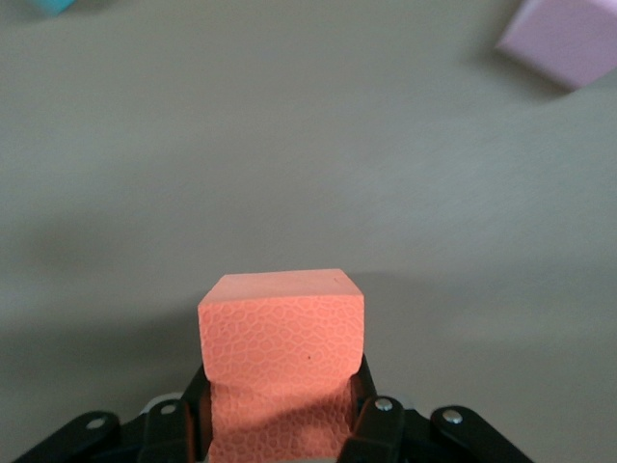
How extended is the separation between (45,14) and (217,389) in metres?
0.28

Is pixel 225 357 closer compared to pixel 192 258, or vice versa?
pixel 225 357

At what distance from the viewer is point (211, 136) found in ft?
0.81

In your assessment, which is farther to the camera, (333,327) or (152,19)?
(152,19)

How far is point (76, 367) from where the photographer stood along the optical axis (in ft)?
0.78

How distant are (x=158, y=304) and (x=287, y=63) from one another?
0.592ft

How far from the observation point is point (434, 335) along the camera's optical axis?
0.768 feet

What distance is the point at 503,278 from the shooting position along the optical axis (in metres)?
0.24

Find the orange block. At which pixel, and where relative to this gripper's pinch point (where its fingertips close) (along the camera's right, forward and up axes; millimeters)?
[282, 333], offset (1, -33, 25)

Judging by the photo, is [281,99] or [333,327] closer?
[333,327]

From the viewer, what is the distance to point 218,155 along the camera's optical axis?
0.809 feet

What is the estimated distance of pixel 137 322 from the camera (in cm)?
23.9

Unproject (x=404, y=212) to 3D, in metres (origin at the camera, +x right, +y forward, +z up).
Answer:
(0.060, 0.240, 0.013)

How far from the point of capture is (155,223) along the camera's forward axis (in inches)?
9.61

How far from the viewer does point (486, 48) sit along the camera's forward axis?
0.24 m

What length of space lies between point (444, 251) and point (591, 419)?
0.14 metres

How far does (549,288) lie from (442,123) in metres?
0.13

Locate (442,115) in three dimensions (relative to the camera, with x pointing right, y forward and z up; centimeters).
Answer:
(8.6, 24.3, 7.7)
